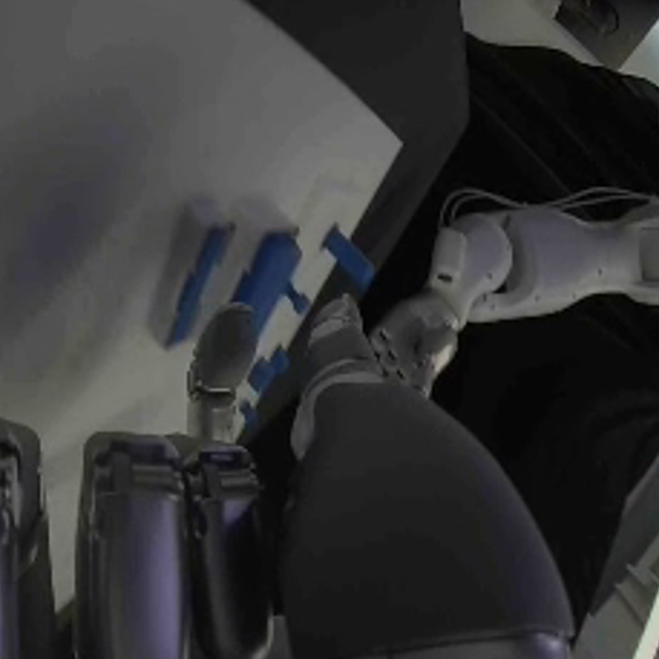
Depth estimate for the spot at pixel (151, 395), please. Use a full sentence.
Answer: The camera is separated from the spot at pixel (151, 395) by 20.9 centimetres.
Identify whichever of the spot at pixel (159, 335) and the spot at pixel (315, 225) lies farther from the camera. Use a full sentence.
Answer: Looking at the spot at pixel (159, 335) and the spot at pixel (315, 225), the one further back is the spot at pixel (315, 225).
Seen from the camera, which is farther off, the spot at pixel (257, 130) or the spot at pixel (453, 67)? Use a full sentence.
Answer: Of the spot at pixel (257, 130) and the spot at pixel (453, 67), the more remote from the camera is the spot at pixel (453, 67).
